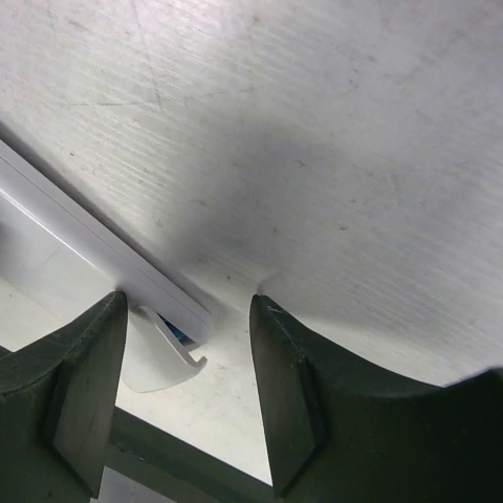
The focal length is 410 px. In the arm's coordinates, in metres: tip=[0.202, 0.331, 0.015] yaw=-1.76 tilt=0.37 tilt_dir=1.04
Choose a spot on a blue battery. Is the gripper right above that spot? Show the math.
Blue battery: pixel (179, 336)
Going straight down, the gripper lands at: (196, 282)
Gap right in the image ≈ -0.002 m
Gap up in the image ≈ -0.021 m
Image right, in the arm's axes = (cos(yaw), sin(yaw)) = (cos(-1.76), sin(-1.76)) = (-0.188, -0.982)
Image up, in the arm's axes = (-sin(yaw), cos(yaw)) = (0.982, -0.188)
Move = gap right * image right + gap up * image up = -0.002 * (-0.188, -0.982) + (-0.021) * (0.982, -0.188) = (-0.020, 0.006) m
Target = tip + move = (0.202, 0.331) + (-0.020, 0.006) = (0.182, 0.337) m
Length of the move = sqrt((-0.020)^2 + 0.006^2) = 0.021 m
Lined up (within 0.02 m)? 0.021 >= 0.02, so no
